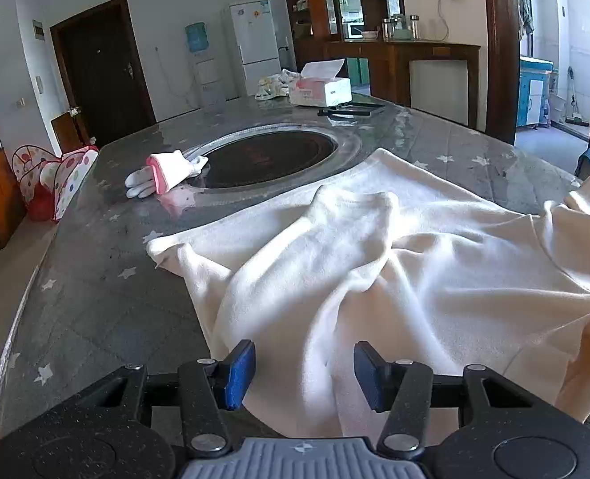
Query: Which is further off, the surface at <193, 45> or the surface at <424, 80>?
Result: Probably the surface at <193, 45>.
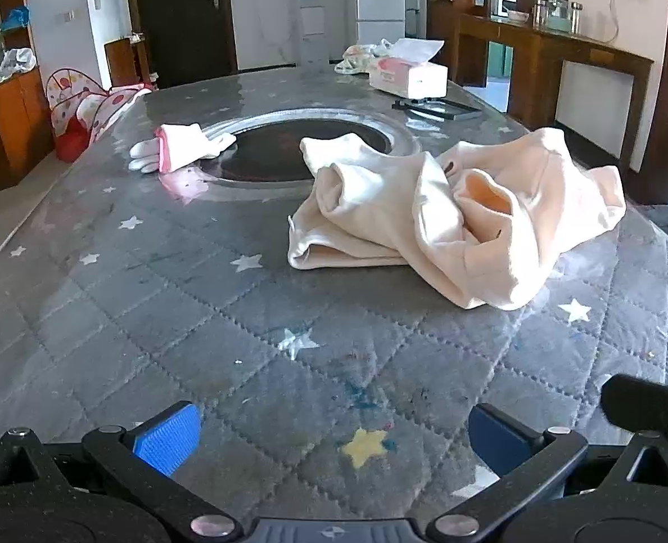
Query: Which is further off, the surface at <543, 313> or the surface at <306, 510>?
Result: Probably the surface at <543, 313>.
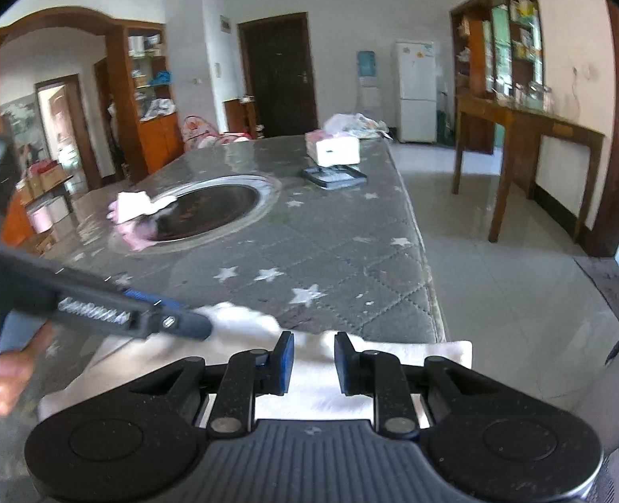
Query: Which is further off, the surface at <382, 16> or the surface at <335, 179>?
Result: Probably the surface at <382, 16>.
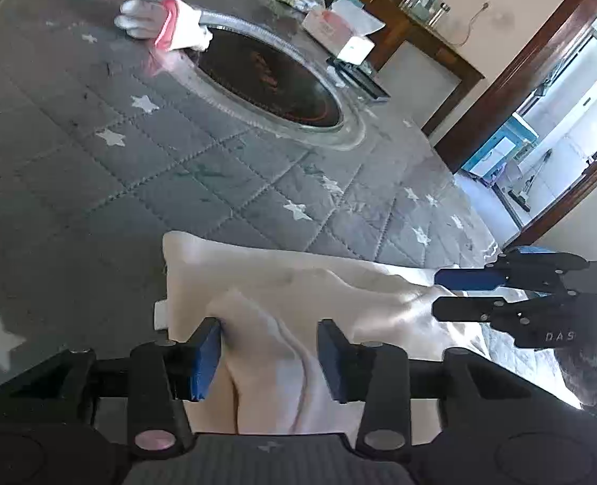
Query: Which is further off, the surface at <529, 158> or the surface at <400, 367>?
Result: Probably the surface at <529, 158>.
